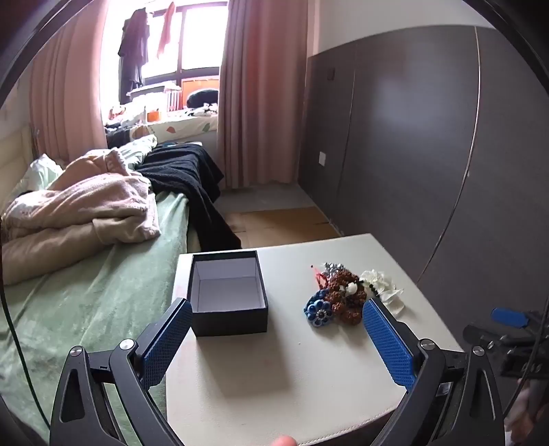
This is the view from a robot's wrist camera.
How far from the camera would you say the surface at x=270, y=244 is?
Answer: 113.4cm
How far from the camera would you say the surface at x=271, y=109 is?
Answer: 134.5cm
How far from the camera would you say the surface at x=147, y=238 is?
Answer: 41.2cm
How far from the camera would you say the surface at x=117, y=291 is?
Answer: 29.0cm
